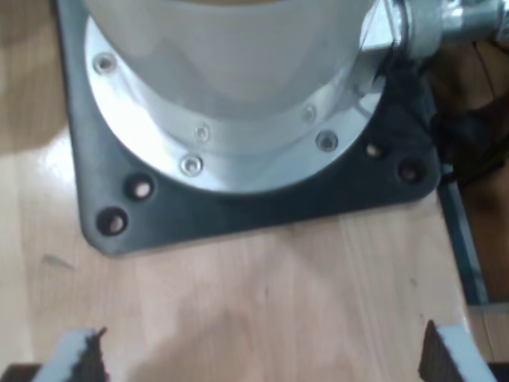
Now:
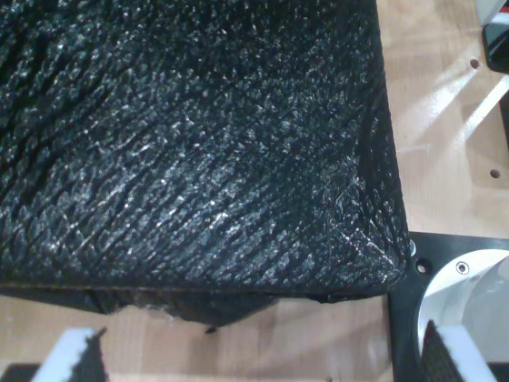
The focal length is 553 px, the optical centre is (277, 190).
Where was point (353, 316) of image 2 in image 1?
[9, 66]
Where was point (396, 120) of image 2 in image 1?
out of view
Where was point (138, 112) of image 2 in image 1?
out of view
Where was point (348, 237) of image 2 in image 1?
out of view
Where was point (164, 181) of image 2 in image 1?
out of view
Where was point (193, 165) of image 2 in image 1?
out of view
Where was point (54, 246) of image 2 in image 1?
out of view
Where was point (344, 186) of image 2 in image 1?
out of view
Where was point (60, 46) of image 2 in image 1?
out of view
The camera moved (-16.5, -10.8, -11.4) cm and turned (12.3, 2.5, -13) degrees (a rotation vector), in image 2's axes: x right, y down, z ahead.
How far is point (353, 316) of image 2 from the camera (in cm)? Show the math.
Same point in image 1: (9, 66)
Lens distortion: small
Corrected for the turn = (9, 66) rotated by (-12.3, -2.5, 13) degrees = (10, 126)
Shift in x = 10 − 353 = -343 px
Pixels from centre = 10 − 277 = -267 px
Depth = (focal length × move right − pixels from centre × move ahead) ÷ shift = (553 × (-16.5) − (-267) × (-11.4)) ÷ (-343) = (-9124.5 − 3043.8) ÷ (-343) = -12168.3 ÷ (-343) = 35.5 cm
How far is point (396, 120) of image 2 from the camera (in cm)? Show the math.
Same point in image 1: out of view, so can't triangulate
Depth ≈ 42.6 cm
